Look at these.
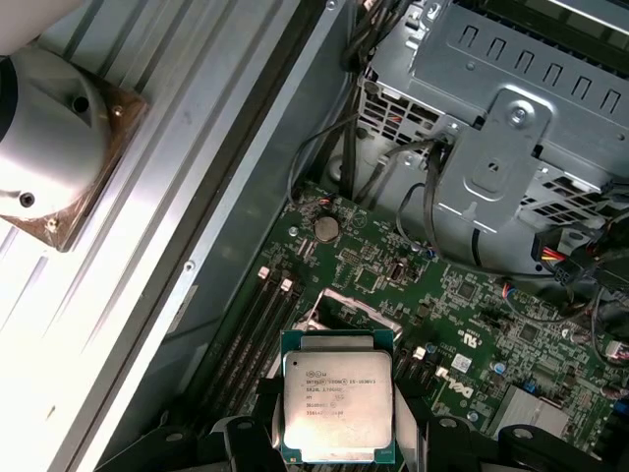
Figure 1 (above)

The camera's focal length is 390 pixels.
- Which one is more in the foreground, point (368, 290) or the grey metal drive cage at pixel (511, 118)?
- The grey metal drive cage at pixel (511, 118)
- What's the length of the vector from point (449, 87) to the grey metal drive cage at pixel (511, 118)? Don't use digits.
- Four centimetres
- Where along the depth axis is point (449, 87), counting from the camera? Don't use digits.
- Twenty-four centimetres
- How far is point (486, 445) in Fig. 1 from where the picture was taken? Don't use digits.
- Ten centimetres
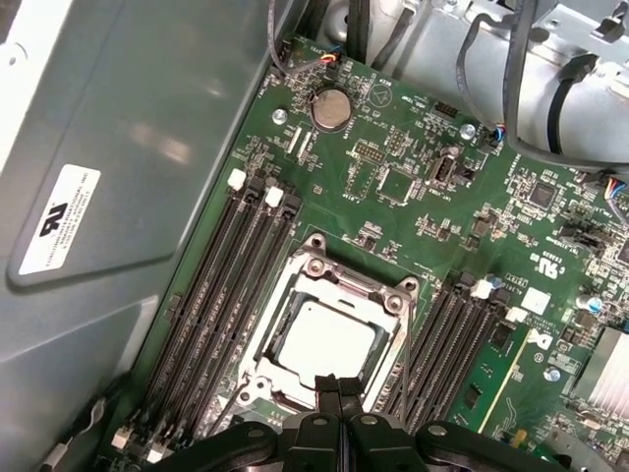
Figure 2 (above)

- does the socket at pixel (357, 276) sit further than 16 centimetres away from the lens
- Yes
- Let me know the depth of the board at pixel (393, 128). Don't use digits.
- Twenty-one centimetres
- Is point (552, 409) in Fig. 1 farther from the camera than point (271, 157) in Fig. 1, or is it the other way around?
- Point (552, 409) in Fig. 1
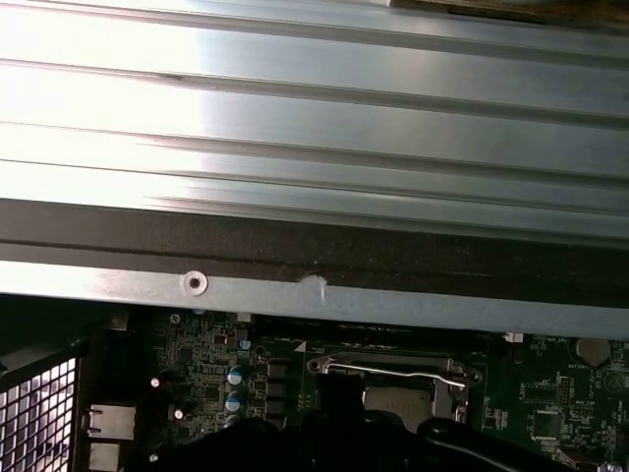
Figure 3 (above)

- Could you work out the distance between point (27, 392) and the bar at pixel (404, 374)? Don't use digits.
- Eighteen centimetres
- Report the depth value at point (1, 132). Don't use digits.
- Twenty-five centimetres
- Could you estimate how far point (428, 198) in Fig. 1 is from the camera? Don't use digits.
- Twenty-five centimetres
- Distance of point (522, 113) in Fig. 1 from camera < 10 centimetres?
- No
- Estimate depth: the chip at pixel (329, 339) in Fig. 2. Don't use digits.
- Twenty centimetres
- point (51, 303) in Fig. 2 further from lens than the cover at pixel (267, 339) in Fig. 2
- No
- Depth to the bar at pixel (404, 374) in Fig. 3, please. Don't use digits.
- Twenty-two centimetres
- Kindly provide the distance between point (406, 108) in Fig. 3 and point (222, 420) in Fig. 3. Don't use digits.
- Twenty-two centimetres
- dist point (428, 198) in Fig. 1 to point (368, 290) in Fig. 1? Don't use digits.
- Ten centimetres
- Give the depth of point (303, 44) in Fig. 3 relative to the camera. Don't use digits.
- Twenty-five centimetres
